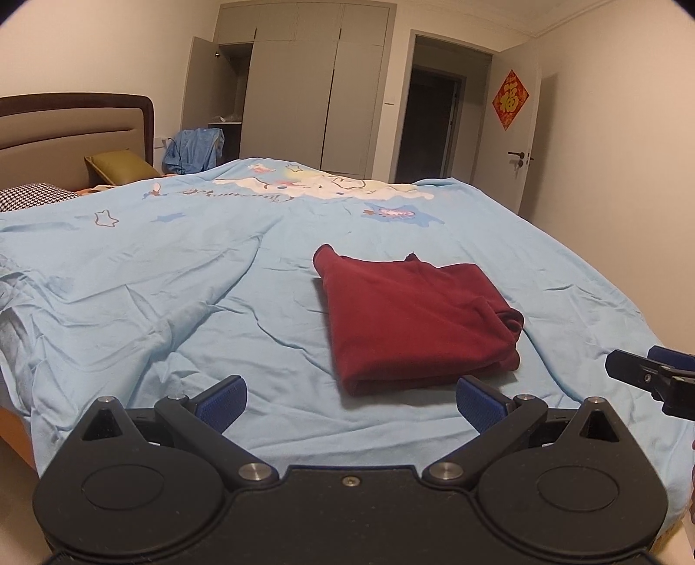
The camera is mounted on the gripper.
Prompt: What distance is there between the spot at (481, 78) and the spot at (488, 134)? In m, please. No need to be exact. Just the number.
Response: 1.47

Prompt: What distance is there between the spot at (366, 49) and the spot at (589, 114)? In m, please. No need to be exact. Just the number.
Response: 2.03

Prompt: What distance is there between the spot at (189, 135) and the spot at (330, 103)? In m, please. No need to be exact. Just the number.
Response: 1.33

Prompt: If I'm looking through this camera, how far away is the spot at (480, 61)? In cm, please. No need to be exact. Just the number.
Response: 267

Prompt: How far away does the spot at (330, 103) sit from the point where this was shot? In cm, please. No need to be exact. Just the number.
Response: 264

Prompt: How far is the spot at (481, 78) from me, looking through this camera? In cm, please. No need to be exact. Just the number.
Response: 320

